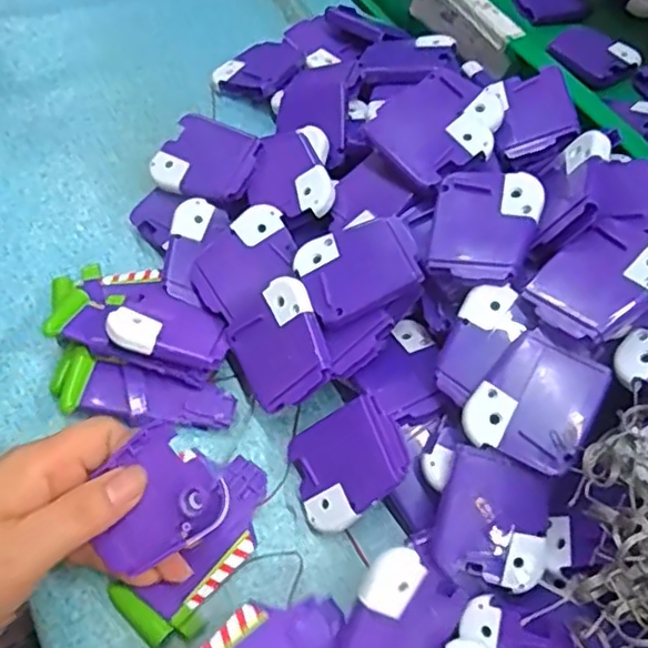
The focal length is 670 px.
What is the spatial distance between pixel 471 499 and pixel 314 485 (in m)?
0.078

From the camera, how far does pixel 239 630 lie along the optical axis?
284 mm

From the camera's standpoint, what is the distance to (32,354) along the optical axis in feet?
1.250

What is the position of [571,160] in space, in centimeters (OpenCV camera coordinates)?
(12.6, -8.3, 34.3)

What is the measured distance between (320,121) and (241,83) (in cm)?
9.3

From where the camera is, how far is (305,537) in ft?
1.127

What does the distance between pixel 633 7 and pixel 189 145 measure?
0.411 meters

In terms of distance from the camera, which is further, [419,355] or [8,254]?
[8,254]

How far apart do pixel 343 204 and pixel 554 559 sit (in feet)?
0.712

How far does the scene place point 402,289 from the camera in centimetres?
34.2

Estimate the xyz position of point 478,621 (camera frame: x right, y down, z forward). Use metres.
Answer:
(0.070, 0.134, 0.302)

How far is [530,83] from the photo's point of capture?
0.400m

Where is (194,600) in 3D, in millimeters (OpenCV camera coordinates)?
(-60, 129, 314)

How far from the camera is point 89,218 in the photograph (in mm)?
435

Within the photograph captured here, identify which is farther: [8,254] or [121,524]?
[8,254]

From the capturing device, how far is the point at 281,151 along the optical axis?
0.407 m

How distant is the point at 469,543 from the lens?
1.010 feet

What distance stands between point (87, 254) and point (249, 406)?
0.149 m

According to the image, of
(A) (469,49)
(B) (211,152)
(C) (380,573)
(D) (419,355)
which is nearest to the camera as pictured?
(C) (380,573)

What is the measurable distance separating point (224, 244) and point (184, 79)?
0.610 feet

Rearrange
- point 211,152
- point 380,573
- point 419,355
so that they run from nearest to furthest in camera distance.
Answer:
1. point 380,573
2. point 419,355
3. point 211,152

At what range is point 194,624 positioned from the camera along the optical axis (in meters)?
0.311

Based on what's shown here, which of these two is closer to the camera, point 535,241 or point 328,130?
point 535,241
